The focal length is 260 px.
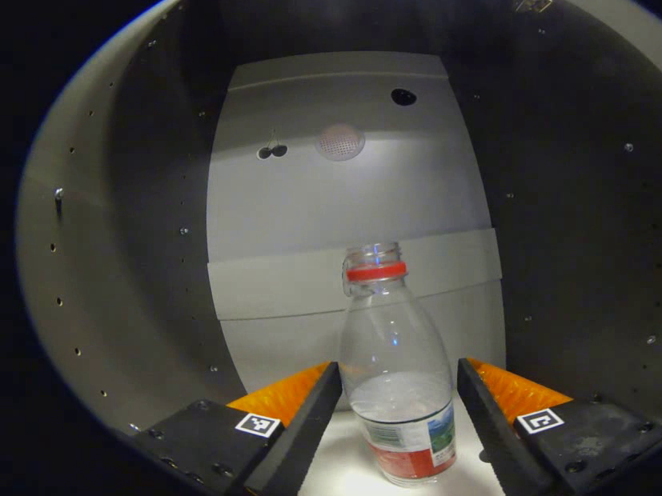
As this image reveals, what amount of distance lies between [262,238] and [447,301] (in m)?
0.234

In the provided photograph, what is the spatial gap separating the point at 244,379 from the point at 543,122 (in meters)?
0.482

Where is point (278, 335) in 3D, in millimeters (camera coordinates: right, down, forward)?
(-67, 116, 286)

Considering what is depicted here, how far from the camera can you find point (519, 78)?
0.513 feet

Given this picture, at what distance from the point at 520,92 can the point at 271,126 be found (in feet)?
1.022

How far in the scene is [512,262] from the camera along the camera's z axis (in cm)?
24.9

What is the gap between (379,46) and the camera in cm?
30.2

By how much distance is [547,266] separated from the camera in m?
0.188

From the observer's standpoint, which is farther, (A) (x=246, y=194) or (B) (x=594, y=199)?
(A) (x=246, y=194)

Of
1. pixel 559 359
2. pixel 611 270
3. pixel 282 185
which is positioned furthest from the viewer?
pixel 282 185

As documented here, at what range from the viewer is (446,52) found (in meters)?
0.280

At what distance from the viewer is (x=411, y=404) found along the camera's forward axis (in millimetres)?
112

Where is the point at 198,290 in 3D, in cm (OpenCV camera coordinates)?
(-15.4, 5.4, 26.2)

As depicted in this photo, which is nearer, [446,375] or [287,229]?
[446,375]

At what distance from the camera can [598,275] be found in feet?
0.395

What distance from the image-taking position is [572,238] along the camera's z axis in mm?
150

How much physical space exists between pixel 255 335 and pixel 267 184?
0.677 ft
